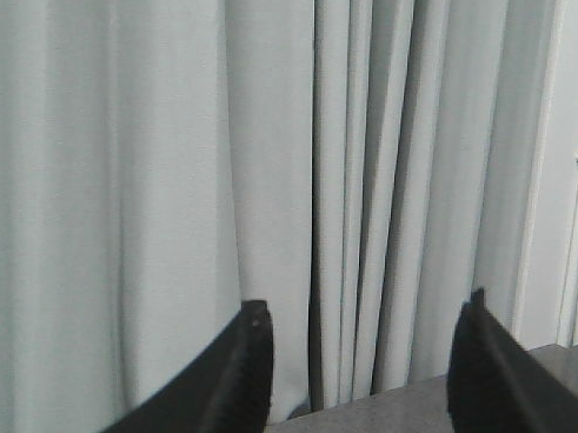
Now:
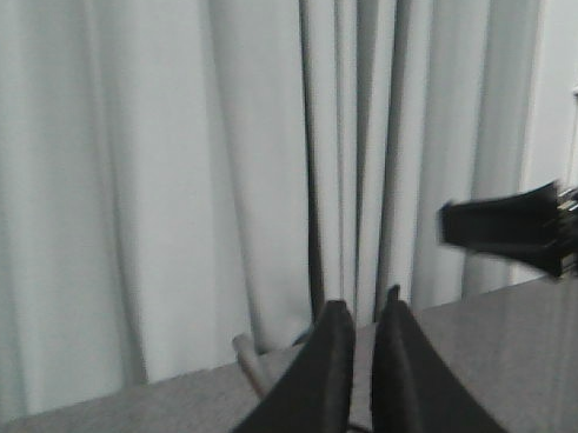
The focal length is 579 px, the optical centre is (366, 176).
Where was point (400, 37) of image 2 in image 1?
[405, 109]
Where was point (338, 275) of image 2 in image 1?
[338, 342]
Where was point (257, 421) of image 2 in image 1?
on the gripper
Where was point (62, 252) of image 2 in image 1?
[68, 320]
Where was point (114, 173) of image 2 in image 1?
[123, 241]
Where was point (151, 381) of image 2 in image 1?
out of view
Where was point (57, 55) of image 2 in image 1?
[75, 131]
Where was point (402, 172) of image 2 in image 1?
[404, 239]
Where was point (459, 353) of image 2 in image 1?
hidden
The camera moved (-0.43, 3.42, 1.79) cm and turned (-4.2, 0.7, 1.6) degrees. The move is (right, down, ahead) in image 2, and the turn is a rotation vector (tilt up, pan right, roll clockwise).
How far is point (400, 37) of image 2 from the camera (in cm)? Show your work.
In image 1: (405, 109)
Lens distortion: small
With the camera's turn undone = (405, 109) rotated by (4.2, -0.7, -1.6) degrees = (396, 65)
Parallax in y = 65 - 37 = 28 px
Pixels from centre = 65 - 176 = -111 px
Depth = (focal length * move down - pixels from centre * move ahead) / parallax = (579 * 3.42 - (-111) * 1.79) / 28 = (1980.18 - (-198.69)) / 28 = 2178.87 / 28 = 77.8 cm
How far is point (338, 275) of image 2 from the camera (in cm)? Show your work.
In image 1: (338, 342)
Lens distortion: small
With the camera's turn undone = (338, 342) rotated by (4.2, -0.7, -1.6) degrees = (335, 298)
Parallax in y = 298 - 275 = 23 px
Pixels from centre = 298 - 176 = 122 px
Depth = (focal length * move down - pixels from centre * move ahead) / parallax = (579 * 3.42 - 122 * 1.79) / 23 = (1980.18 - 218.38) / 23 = 1761.8 / 23 = 76.6 cm
